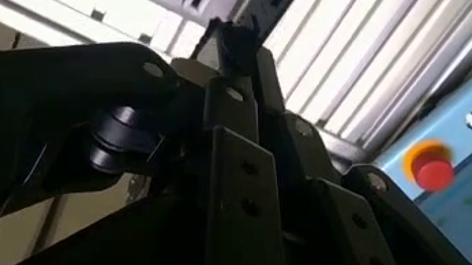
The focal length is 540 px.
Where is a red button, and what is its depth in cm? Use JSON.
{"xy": [431, 168], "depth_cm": 39.5}
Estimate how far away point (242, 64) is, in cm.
14.4
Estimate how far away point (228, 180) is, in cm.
8.6
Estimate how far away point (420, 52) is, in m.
0.416
